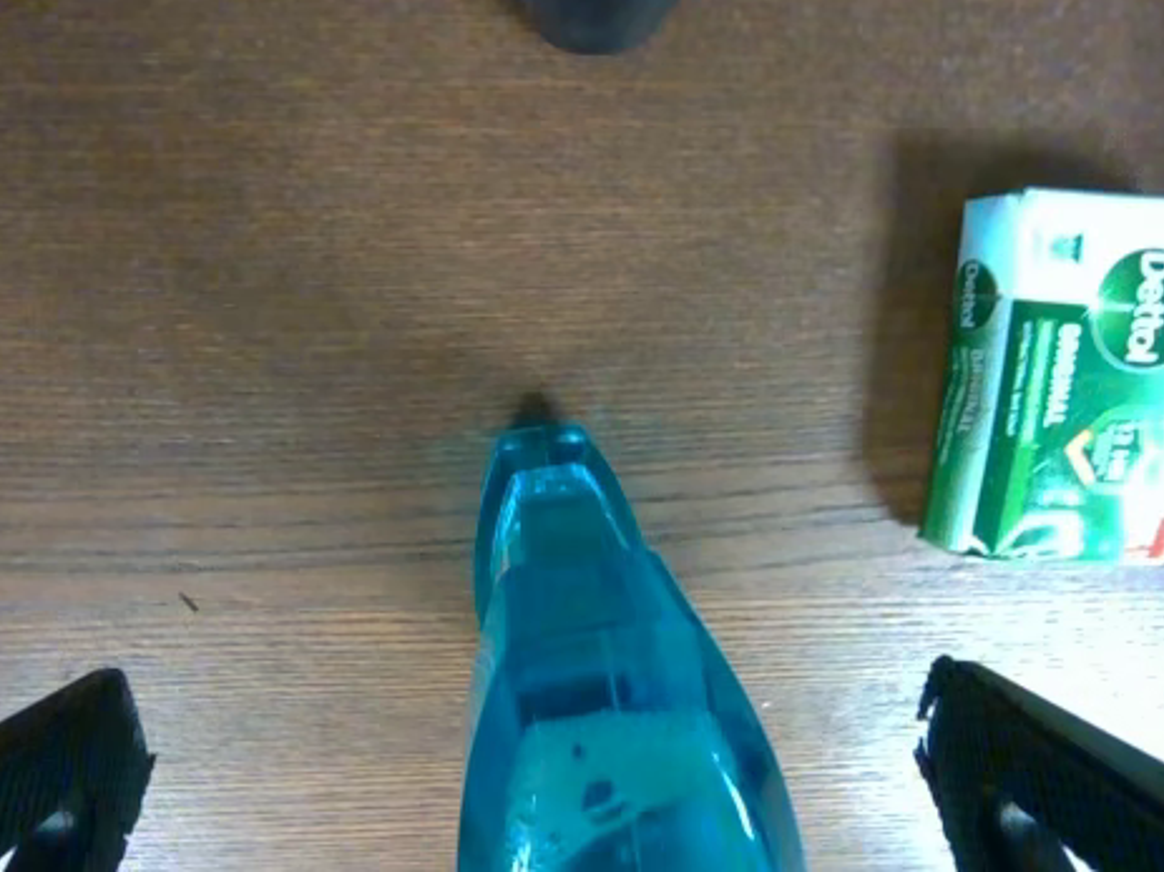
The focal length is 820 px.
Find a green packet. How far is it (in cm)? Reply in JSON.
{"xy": [1089, 272], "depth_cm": 18.2}
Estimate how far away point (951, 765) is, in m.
0.090
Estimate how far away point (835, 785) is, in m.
0.231
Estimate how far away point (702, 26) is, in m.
0.196
